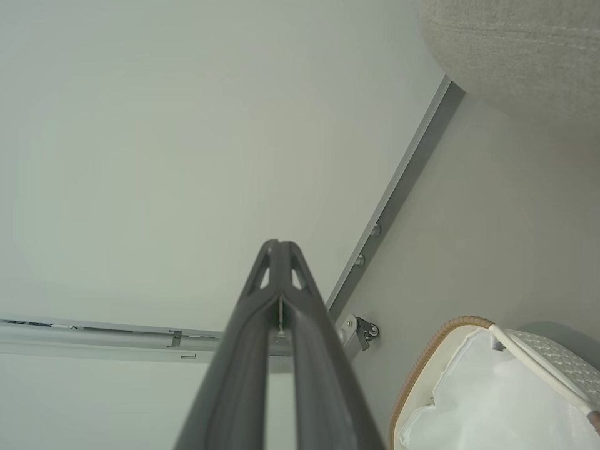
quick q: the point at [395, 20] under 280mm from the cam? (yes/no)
No.
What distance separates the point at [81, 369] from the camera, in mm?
624mm.
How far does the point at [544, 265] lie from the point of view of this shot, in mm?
467mm.
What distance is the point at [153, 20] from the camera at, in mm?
452mm.
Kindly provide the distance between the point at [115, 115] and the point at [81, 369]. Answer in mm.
549mm.
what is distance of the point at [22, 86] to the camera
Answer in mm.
444mm.
